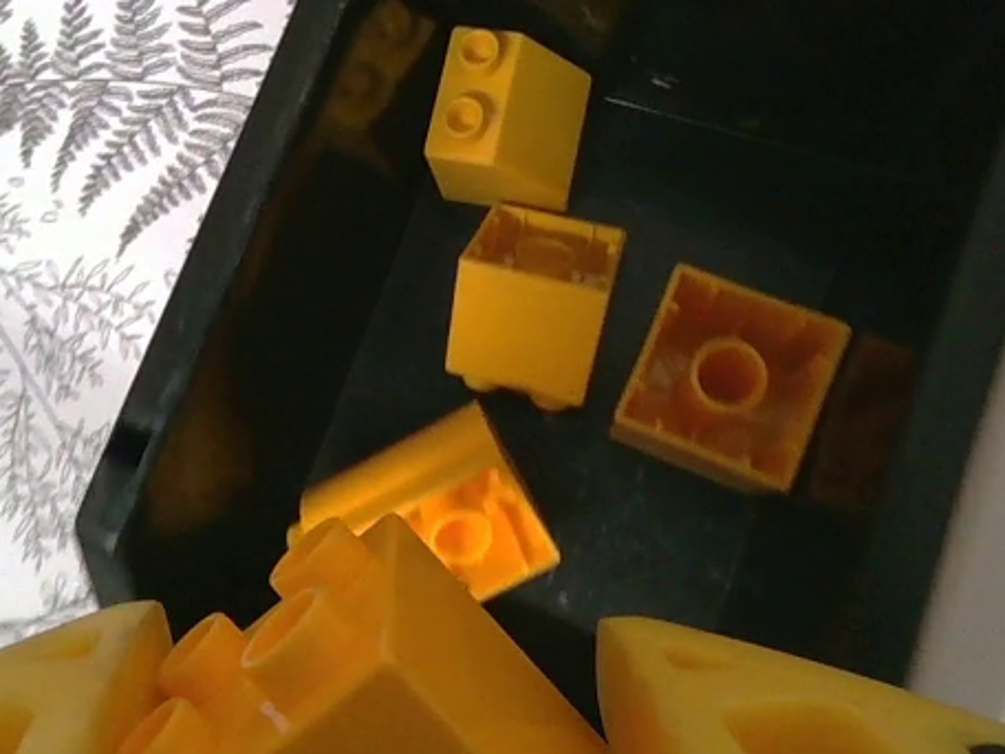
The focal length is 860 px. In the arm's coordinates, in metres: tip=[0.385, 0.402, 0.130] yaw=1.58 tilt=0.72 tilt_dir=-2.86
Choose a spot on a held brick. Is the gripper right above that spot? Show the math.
Held brick: at (298, 669)
Going straight down, the gripper lands at: (392, 653)
Offset right in the picture: about -0.001 m
Offset up in the picture: about 0.002 m
Picture right, in the arm's axes = (cos(yaw), sin(yaw)) = (cos(1.58), sin(1.58)) = (-0.009, 1.000)
Picture up, in the arm's axes = (-sin(yaw), cos(yaw)) = (-1.000, -0.009)
Move = offset right * picture right + offset up * picture up = -0.001 * (-0.009, 1.000) + 0.002 * (-1.000, -0.009) = (-0.002, -0.001) m
New position = tip + move = (0.385, 0.402) + (-0.002, -0.001) = (0.383, 0.401) m
Length of the move = sqrt((-0.002)^2 + (-0.001)^2) = 0.002 m
Lined up (within 0.02 m)? 0.002 < 0.02, so yes
